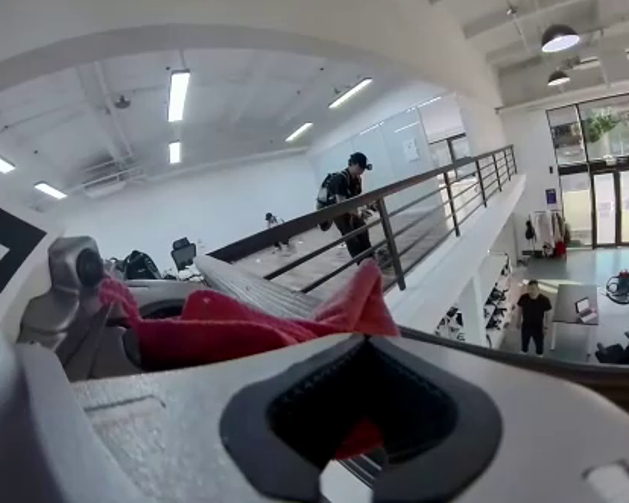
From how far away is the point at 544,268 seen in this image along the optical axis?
4.222m

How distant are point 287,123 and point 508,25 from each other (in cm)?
588.5

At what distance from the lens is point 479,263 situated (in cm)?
222.9

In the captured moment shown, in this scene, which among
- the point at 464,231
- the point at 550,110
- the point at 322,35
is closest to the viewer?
the point at 322,35

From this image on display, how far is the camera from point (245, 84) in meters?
3.671

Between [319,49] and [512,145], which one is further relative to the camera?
[512,145]

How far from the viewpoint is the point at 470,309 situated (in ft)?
7.894

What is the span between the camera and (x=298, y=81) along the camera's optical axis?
4.075 metres

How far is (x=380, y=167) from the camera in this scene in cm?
490.3

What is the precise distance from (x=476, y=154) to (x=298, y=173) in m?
5.014

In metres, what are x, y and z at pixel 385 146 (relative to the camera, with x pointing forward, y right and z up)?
(4.603, 1.518, 2.349)

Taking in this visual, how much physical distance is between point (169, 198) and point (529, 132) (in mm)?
9439

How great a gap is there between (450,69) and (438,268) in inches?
105.88

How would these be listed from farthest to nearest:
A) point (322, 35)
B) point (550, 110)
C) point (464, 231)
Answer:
point (550, 110)
point (464, 231)
point (322, 35)

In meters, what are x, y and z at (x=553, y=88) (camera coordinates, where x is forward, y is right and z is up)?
(2.736, 5.566, 3.863)

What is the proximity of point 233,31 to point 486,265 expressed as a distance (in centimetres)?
431.9

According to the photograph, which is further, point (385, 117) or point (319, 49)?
point (385, 117)

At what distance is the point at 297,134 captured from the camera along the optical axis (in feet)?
18.514

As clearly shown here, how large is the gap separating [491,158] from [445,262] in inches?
138.78

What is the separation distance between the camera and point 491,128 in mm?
3732

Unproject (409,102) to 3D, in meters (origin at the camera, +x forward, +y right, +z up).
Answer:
(3.794, 1.829, 3.044)

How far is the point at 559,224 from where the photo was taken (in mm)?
3866

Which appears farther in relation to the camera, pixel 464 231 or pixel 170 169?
pixel 170 169
